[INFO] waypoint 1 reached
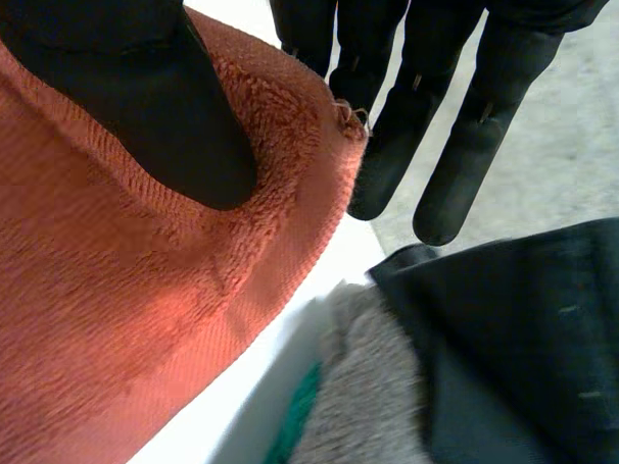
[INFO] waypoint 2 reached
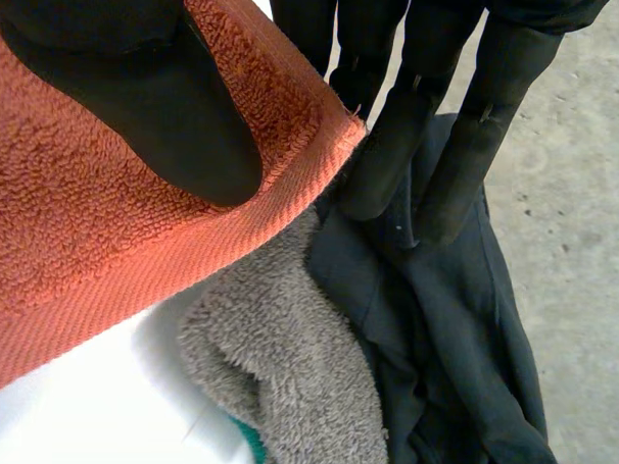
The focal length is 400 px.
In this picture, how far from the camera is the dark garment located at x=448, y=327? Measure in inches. 6.4 inches
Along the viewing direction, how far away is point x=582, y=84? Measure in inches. 18.6 inches
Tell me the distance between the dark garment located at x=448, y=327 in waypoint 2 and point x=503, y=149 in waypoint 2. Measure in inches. 17.7 inches
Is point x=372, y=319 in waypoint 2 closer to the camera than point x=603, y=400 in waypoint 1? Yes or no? no
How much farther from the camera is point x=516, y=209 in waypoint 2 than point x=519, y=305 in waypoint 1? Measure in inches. 17.6 inches
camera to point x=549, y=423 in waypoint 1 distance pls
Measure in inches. 4.3 inches
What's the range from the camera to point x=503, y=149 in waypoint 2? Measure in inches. 21.1 inches
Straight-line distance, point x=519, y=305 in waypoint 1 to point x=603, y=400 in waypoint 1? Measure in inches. 1.2 inches
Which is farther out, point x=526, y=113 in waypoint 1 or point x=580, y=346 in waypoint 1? point x=526, y=113 in waypoint 1
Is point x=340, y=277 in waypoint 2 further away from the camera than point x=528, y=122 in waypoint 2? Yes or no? no
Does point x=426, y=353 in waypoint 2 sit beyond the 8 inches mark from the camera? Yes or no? no
